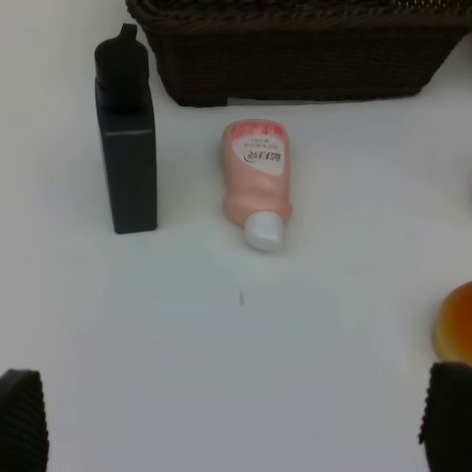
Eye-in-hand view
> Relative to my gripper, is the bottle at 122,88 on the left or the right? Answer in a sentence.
From the hand's current position, the bottle at 122,88 is to the left.
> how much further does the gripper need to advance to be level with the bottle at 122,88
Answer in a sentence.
Moving straight along its axis, the tool tip reaches the level of the bottle at 122,88 after 26.5 cm.
